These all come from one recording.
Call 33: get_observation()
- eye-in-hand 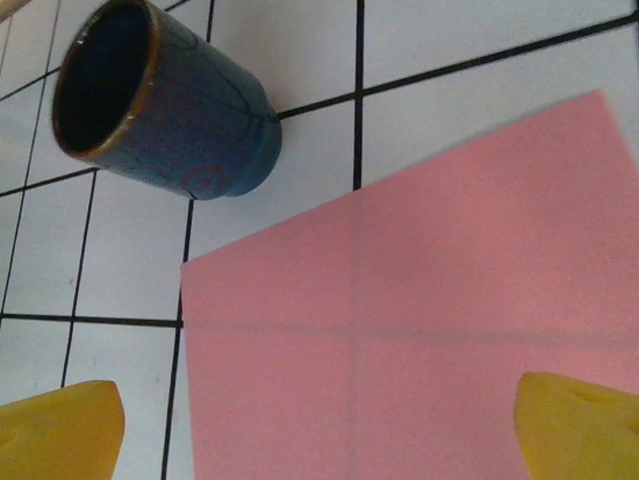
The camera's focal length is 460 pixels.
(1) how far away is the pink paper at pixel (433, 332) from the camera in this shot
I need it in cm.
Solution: 16.1 centimeters
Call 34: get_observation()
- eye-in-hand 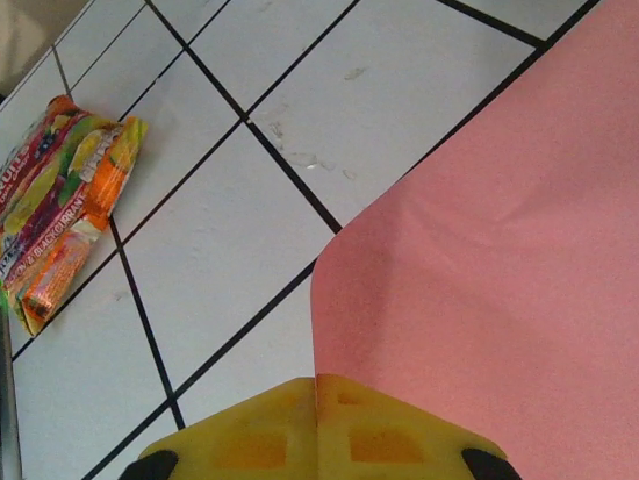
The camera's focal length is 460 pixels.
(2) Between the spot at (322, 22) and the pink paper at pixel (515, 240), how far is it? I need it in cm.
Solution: 15.7 centimeters
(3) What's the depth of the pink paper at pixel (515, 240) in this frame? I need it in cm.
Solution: 14.4 centimeters
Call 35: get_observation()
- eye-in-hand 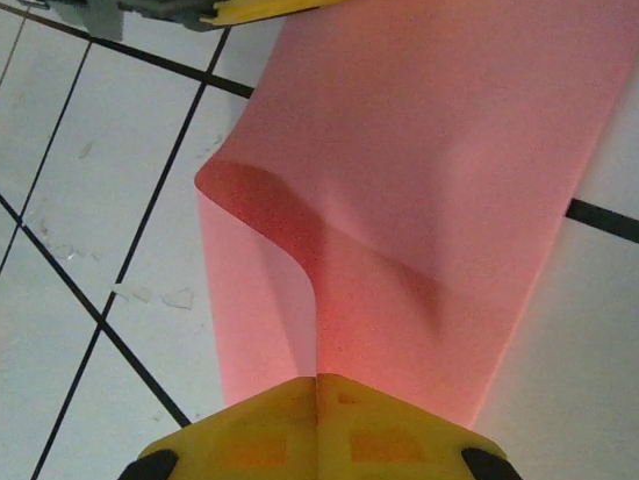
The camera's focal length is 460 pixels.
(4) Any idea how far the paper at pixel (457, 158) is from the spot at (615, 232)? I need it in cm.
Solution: 3.4 centimeters
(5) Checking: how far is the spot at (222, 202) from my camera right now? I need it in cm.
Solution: 14.4 centimeters
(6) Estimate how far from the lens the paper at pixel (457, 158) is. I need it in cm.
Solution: 10.4 centimeters
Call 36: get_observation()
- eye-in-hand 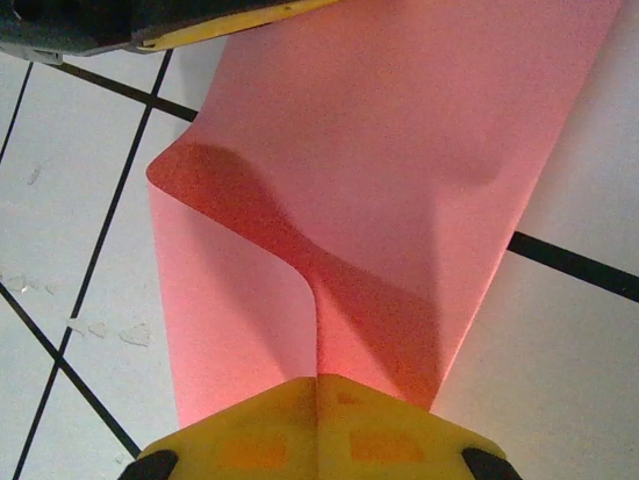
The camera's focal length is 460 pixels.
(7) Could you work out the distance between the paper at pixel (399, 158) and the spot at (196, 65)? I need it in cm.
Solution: 8.2 centimeters
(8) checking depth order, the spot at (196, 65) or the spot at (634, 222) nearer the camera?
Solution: the spot at (634, 222)
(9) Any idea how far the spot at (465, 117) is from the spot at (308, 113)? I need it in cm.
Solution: 3.9 centimeters
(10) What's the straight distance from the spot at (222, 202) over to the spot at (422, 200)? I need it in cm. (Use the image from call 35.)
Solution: 6.6 centimeters
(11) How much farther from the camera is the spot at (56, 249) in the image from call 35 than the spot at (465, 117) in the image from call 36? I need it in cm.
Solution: 11.1 centimeters
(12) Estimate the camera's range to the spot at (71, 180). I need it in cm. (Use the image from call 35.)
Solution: 20.7 centimeters
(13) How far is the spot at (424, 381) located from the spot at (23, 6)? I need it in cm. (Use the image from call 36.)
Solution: 9.2 centimeters
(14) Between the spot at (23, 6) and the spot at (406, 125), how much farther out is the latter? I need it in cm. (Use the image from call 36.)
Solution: 3.7 centimeters
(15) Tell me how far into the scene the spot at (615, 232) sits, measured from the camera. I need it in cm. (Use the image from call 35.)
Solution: 8.6 centimeters
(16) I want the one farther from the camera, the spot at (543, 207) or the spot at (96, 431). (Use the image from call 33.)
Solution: the spot at (543, 207)
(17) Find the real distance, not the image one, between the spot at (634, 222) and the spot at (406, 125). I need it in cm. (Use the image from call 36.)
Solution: 4.5 centimeters
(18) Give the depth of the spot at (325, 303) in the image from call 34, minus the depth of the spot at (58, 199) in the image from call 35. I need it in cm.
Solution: -4.0 centimeters
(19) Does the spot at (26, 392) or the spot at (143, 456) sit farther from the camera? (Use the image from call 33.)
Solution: the spot at (26, 392)
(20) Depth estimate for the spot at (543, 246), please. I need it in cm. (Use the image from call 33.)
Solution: 14.8 centimeters
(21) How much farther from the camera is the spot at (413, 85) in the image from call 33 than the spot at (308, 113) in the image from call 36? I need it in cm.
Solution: 7.2 centimeters
